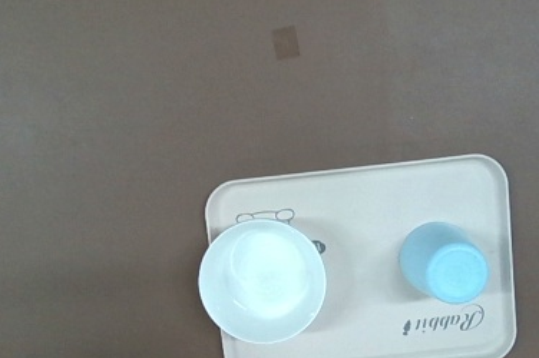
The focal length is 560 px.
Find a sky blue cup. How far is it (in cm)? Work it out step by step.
Position in the image: (442, 264)
Edges: (419, 289), (467, 240)
Apparent size = sqrt((467 - 419)**2 + (289 - 240)**2) = 69 px
Actual size ~ 6.2 cm
Distance from the camera = focal length * actual size / apparent size = 560 * 6.2 / 69 = 50.3 cm
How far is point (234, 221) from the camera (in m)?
0.568
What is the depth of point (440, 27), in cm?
54.3
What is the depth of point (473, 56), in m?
0.547
